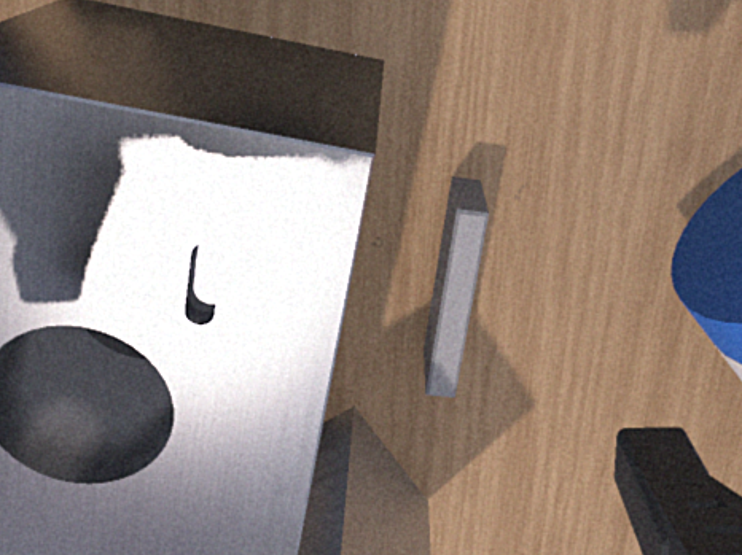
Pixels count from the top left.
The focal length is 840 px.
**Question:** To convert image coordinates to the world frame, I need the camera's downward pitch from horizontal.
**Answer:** 64 degrees

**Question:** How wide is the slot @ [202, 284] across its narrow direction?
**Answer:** 0.2 inches

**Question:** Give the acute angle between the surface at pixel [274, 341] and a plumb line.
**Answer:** 90 degrees

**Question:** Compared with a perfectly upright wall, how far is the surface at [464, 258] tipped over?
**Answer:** 90 degrees

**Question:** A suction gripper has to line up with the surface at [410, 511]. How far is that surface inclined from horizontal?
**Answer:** 90 degrees

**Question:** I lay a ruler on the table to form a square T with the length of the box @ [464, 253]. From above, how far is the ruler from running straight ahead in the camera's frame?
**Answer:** 83 degrees

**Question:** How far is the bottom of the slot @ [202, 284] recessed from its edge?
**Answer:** 0.2 inches

